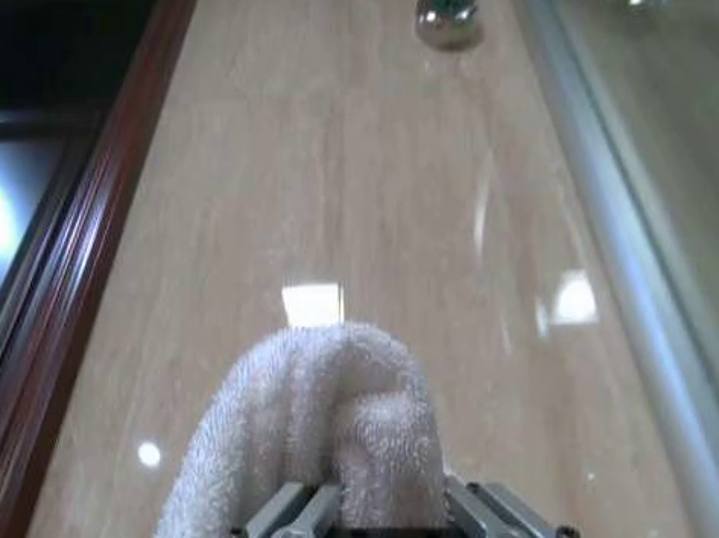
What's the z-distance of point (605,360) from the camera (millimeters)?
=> 409 mm
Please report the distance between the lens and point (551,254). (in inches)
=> 18.8 in
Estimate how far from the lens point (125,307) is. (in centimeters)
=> 49.3 cm
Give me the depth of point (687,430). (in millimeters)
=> 362 mm
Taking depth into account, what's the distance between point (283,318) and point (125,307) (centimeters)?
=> 16.6 cm
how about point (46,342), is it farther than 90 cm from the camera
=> nope
